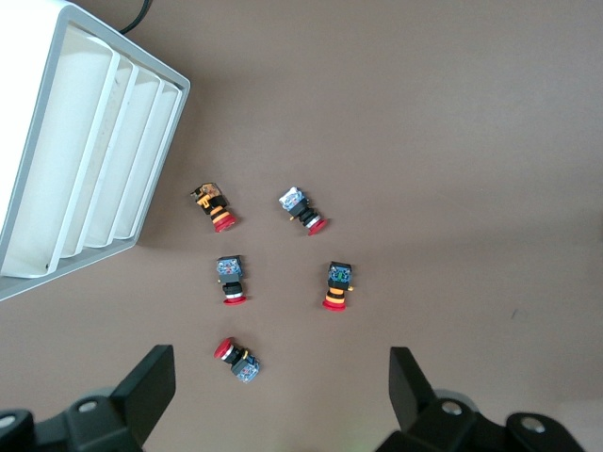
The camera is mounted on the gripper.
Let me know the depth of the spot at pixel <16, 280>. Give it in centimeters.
Roughly 36.9 cm.
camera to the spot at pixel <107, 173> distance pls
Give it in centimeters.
46.3 cm from the camera.
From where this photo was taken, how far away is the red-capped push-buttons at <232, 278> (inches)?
It's 23.5 in away.
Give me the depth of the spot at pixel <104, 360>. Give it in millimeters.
It's 655 mm away.
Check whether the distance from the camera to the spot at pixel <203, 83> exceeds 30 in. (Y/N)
N
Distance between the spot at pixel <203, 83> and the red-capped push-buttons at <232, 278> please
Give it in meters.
I'd say 0.313 m.
